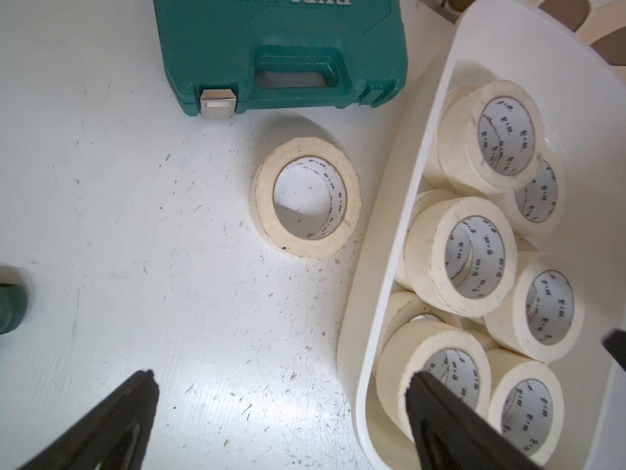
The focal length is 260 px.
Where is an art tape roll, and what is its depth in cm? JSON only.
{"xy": [540, 296], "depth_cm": 33.9}
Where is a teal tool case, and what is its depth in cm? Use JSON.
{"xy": [230, 43], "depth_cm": 22.8}
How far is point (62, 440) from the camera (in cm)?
6.4
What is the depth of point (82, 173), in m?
0.244
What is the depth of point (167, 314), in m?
0.263
